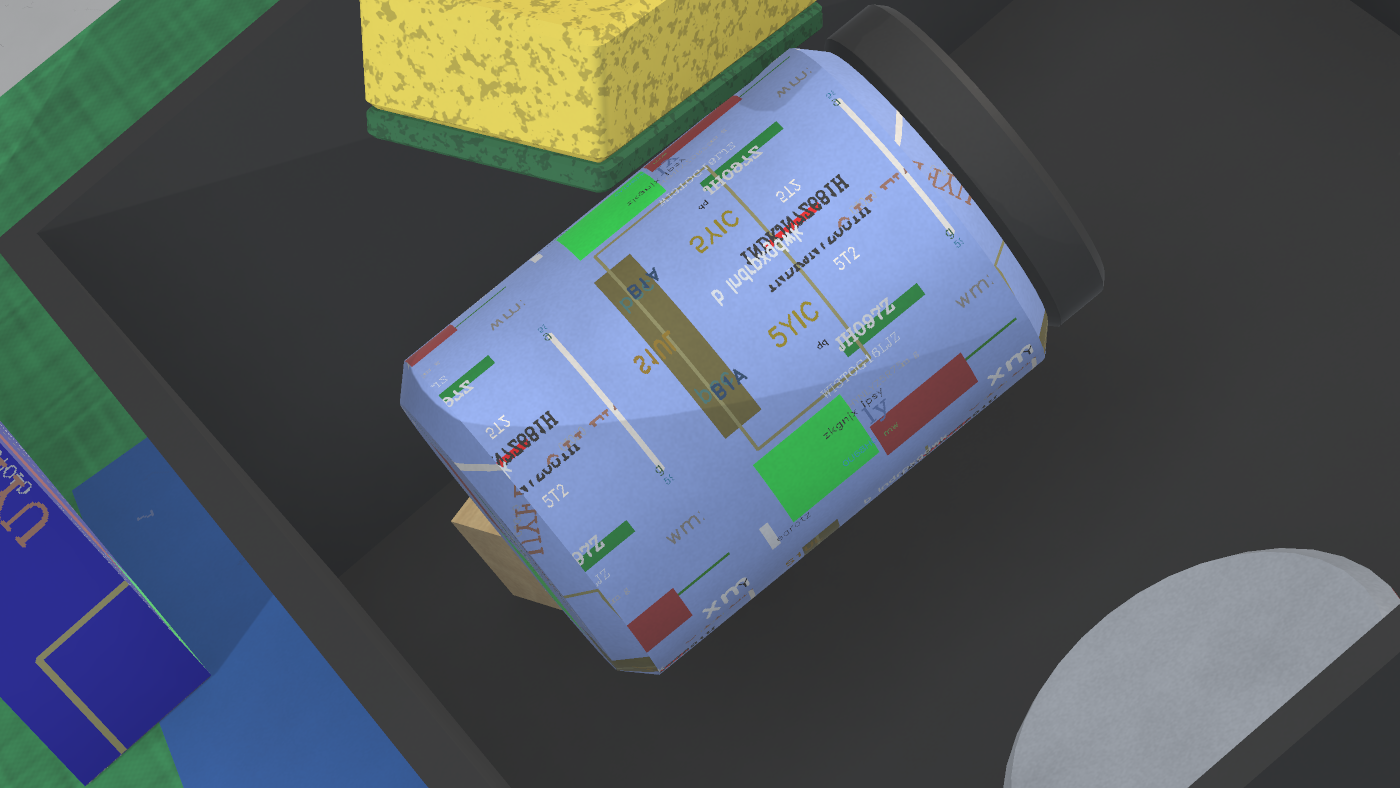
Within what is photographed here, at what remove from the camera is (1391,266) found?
116.2 cm

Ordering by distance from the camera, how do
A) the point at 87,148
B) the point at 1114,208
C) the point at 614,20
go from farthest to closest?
1. the point at 87,148
2. the point at 1114,208
3. the point at 614,20

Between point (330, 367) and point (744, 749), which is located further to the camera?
point (330, 367)

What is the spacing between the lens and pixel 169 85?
145.7cm

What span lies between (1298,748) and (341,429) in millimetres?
390

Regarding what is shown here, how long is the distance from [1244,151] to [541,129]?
172mm

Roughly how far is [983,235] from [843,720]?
4.10 inches

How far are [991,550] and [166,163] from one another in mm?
194

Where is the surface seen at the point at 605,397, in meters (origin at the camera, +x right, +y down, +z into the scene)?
(-0.018, 0.001, 1.119)

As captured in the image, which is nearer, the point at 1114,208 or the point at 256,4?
the point at 1114,208

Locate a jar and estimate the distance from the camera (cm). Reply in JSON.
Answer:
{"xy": [753, 336], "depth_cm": 112.1}

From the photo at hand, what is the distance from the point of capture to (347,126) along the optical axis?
123.0 cm

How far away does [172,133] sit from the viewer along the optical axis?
1.212m

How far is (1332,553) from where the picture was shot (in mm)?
1116

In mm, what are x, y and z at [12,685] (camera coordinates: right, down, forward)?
(-150, 64, 1260)

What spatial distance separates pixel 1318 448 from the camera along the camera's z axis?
1138mm

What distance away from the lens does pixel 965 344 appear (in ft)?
3.719

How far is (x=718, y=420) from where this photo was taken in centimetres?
112.0
